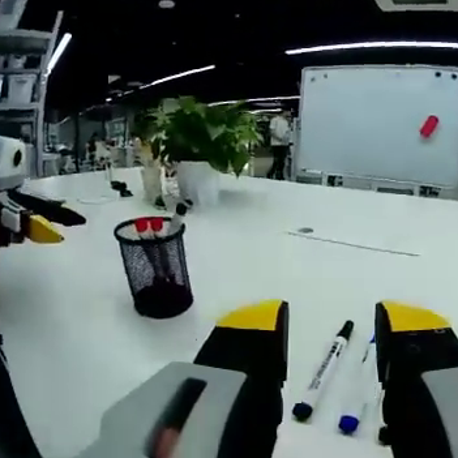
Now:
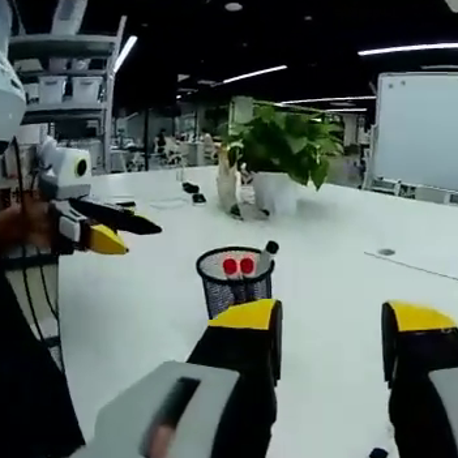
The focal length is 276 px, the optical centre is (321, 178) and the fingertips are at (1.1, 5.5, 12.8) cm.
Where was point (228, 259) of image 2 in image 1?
[141, 219]
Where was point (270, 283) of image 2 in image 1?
[182, 245]
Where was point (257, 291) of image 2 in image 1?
[170, 253]
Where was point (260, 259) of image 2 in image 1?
[171, 222]
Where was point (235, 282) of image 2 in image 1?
[148, 243]
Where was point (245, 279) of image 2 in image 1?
[157, 239]
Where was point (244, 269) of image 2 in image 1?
[154, 227]
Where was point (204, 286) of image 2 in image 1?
[123, 251]
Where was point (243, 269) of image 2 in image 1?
[153, 227]
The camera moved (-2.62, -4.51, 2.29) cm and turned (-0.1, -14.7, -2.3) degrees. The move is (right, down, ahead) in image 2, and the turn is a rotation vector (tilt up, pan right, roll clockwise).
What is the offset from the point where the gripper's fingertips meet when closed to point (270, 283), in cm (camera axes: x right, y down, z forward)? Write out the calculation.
In image 1: (182, 245)
Lens distortion: noticeable, but triangulation still works here
Without the rotation = (182, 245) rotated by (0.1, 14.7, 2.3) degrees = (260, 235)
Shift in y = 235 - 283 = -48 px
Pixels from centre = 235 - 178 = 57 px
Depth = (focal length × move down - pixels from centre × move ahead) / shift = (276 × (-4.51) - 57 × 2.29) / (-48) = (-1244.76 - 130.53) / (-48) = -1375.29 / (-48) = 28.7 cm
Right of the camera ≈ -5.6 cm
Down from the camera ≈ 11.8 cm
From the fingertips = (right, down, depth) - fingertips = (-5.6, 11.8, 28.7) - (1.1, 5.5, 12.8) = (-6.7, 6.3, 15.9) cm
Between the fingers? no
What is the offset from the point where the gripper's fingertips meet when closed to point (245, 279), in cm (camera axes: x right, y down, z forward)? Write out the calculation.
In image 1: (157, 239)
Lens distortion: noticeable, but triangulation still works here
Without the rotation = (157, 239) rotated by (0.1, 14.7, 2.3) degrees = (240, 227)
Shift in y = 227 - 279 = -52 px
Pixels from centre = 227 - 178 = 49 px
Depth = (focal length × move down - pixels from centre × move ahead) / shift = (276 × (-4.51) - 49 × 2.29) / (-52) = (-1244.76 - 112.21) / (-52) = -1356.97 / (-52) = 26.1 cm
Right of the camera ≈ -7.7 cm
Down from the camera ≈ 10.4 cm
From the fingertips = (right, down, depth) - fingertips = (-7.7, 10.4, 26.1) - (1.1, 5.5, 12.8) = (-8.8, 4.9, 13.3) cm
Between the fingers? no
